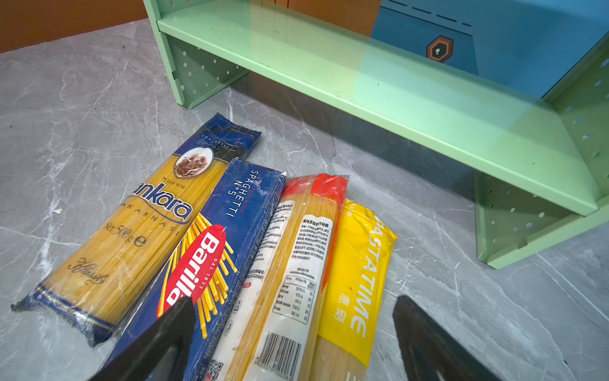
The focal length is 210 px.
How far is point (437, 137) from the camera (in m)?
0.200
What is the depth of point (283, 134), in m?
0.369
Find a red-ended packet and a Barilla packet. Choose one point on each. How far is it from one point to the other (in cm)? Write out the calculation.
Red-ended packet: pixel (297, 264), depth ≈ 19.2 cm
Barilla packet: pixel (224, 237), depth ≈ 20.6 cm
Gap in the image plane ≈ 7.3 cm
Depth gap = 20.6 − 19.2 = 1.4 cm
Total distance = √(gap in the image plane² + depth gap²) = √(7.3² + 1.4²) = 7.4 cm
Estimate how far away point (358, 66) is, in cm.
26.9
